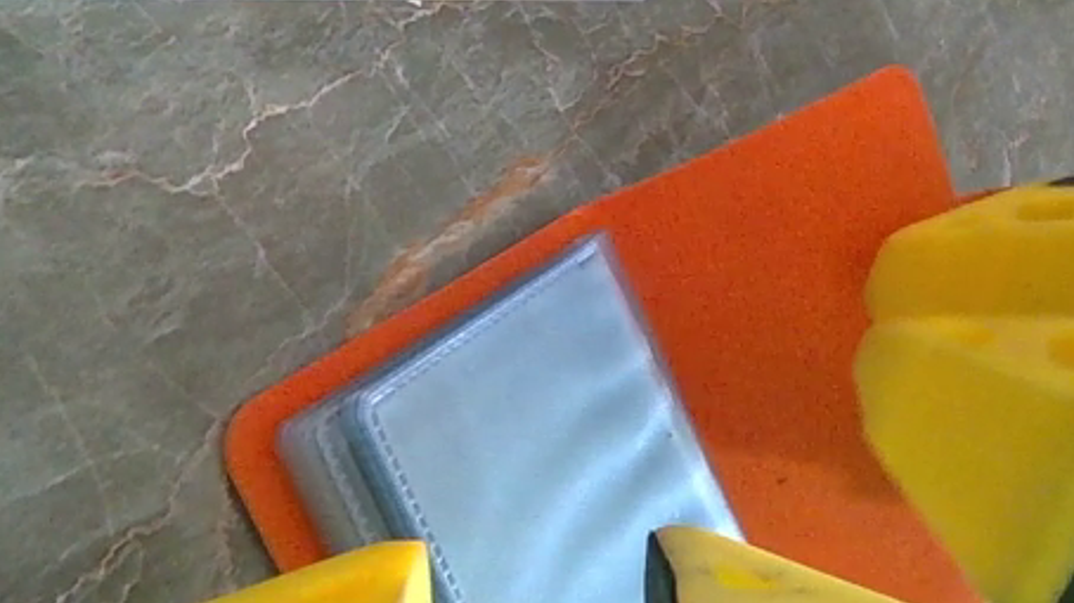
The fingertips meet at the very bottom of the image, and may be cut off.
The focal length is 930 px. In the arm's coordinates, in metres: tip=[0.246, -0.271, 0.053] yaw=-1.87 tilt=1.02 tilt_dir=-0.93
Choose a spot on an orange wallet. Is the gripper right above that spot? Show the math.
Orange wallet: pixel (800, 235)
Going straight down, the gripper lands at: (321, 570)
Offset right in the image ≈ 0.073 m
Offset up in the image ≈ 0.055 m
Image right, in the arm's axes = (cos(yaw), sin(yaw)) = (cos(-1.87), sin(-1.87)) = (-0.295, -0.956)
Image up, in the arm's axes = (-sin(yaw), cos(yaw)) = (0.956, -0.295)
Move = offset right * image right + offset up * image up = 0.073 * (-0.295, -0.956) + 0.055 * (0.956, -0.295) = (0.031, -0.086) m
Goal = tip + move = (0.246, -0.271) + (0.031, -0.086) = (0.277, -0.357) m
Length of the move = sqrt(0.031^2 + (-0.086)^2) = 0.091 m
Lined up (within 0.02 m)? 0.091 >= 0.02, so no
